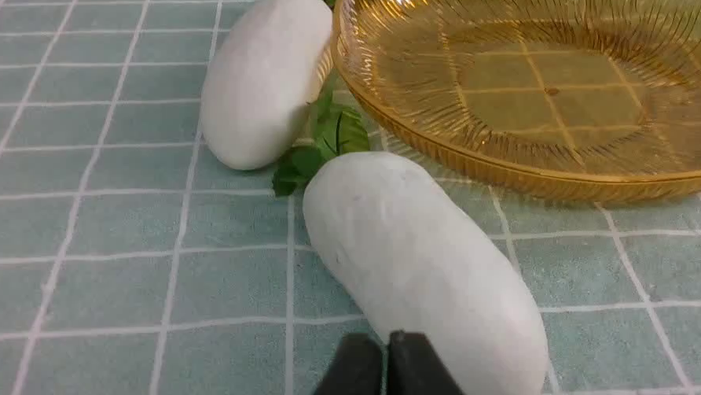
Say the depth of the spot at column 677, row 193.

approx. 29.5 cm

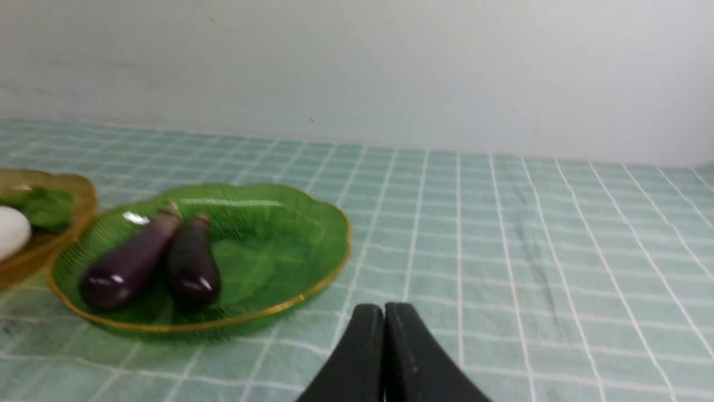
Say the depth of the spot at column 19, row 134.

approx. 80.0 cm

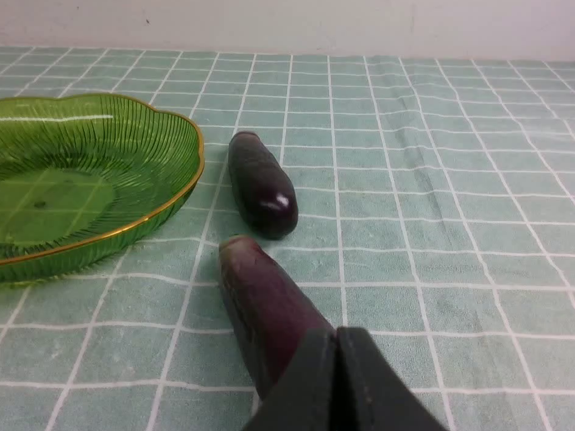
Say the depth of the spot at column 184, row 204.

approx. 38.5 cm

